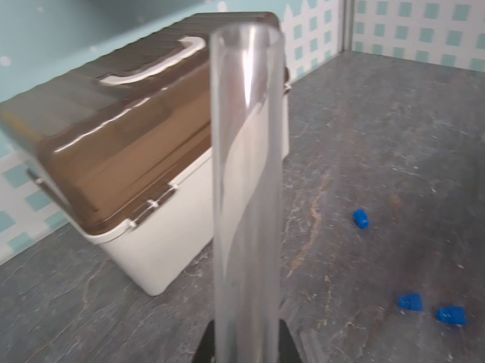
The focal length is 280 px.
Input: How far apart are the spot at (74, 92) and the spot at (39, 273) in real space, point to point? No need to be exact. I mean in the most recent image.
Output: 28 centimeters
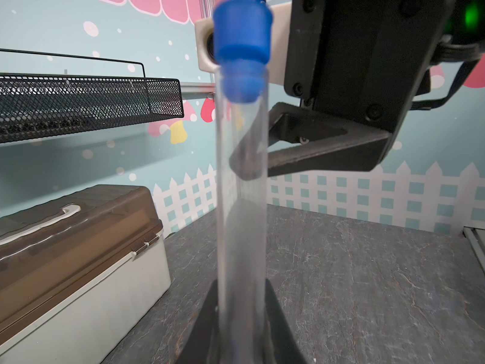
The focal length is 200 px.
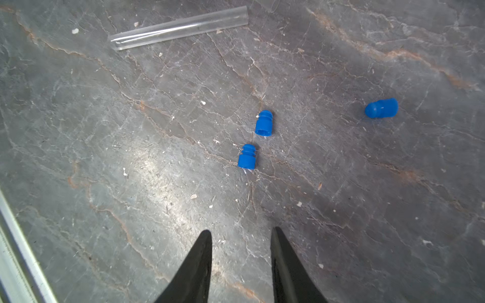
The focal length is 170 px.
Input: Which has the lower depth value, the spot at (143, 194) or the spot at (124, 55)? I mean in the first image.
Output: The spot at (143, 194)
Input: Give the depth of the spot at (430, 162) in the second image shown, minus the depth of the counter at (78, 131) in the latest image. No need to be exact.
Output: 34 centimeters
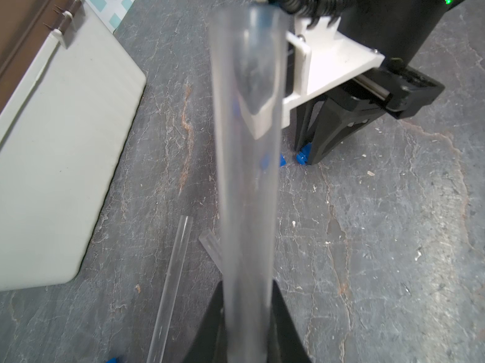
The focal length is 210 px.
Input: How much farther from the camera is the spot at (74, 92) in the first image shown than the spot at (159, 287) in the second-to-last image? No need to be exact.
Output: 12 centimeters
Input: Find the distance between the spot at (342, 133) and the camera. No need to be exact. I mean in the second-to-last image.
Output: 17 centimeters
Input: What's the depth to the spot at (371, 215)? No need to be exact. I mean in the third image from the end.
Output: 63 centimeters
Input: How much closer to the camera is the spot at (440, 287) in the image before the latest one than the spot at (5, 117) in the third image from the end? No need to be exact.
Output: 13 centimeters
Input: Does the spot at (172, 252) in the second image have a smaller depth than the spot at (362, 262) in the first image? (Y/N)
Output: N
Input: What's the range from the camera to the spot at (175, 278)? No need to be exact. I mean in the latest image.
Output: 23 centimeters
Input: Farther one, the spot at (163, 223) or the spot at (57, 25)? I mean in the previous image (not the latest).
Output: The spot at (57, 25)
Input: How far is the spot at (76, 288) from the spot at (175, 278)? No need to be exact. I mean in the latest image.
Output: 14 centimeters
